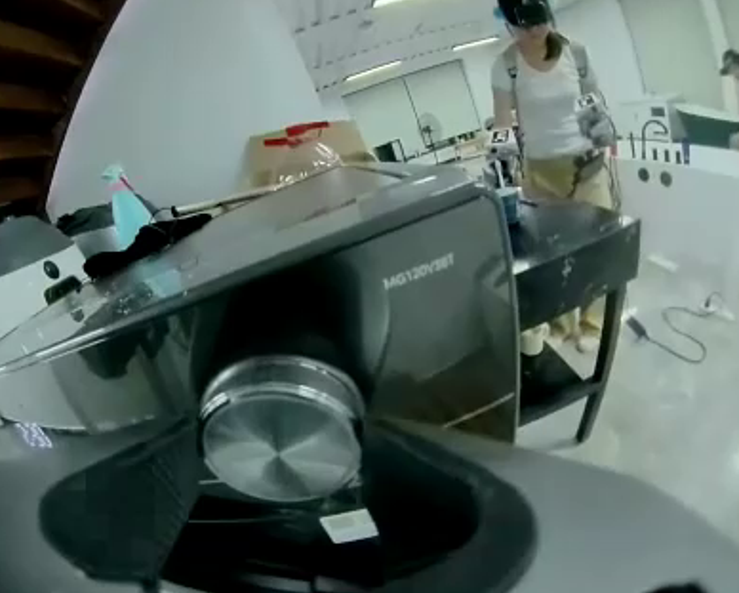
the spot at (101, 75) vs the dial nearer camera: dial
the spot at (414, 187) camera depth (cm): 12
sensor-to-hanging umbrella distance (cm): Not in the image.
